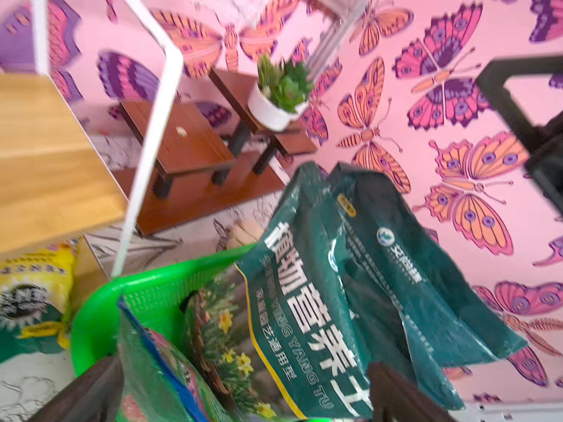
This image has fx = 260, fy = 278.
Hey, how wide's the potted succulent at (x=278, y=97)? 86 millimetres
Measure the overhanging fertilizer bag at (x=345, y=293) to the potted succulent at (x=278, y=97), straight line. 283 millimetres
If I'm looking through this camera, how far away is the potted succulent at (x=278, y=97)? 387 millimetres
i need the depth for the overhanging fertilizer bag at (x=345, y=293) 246 millimetres
